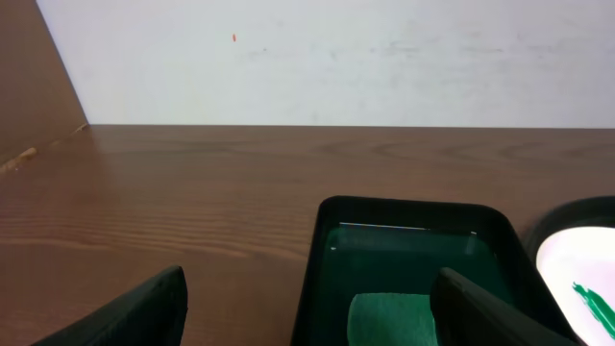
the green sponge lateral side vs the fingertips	right
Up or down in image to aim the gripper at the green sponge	down
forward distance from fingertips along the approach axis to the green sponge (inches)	3
